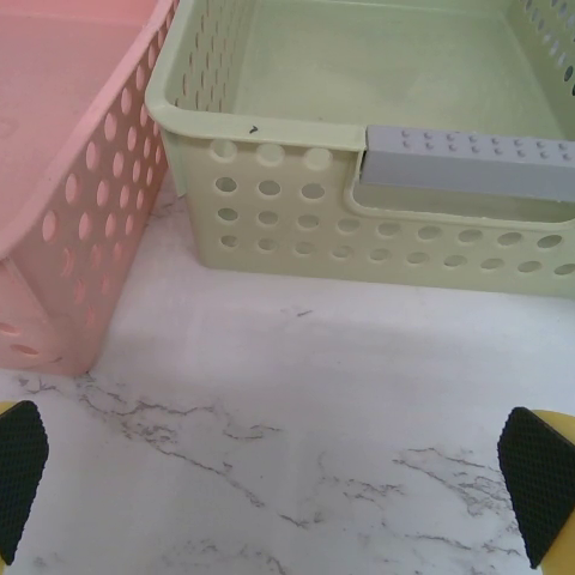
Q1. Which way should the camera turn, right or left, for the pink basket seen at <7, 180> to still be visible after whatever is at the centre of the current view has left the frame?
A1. left

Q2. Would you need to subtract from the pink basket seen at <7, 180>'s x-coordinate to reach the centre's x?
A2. no

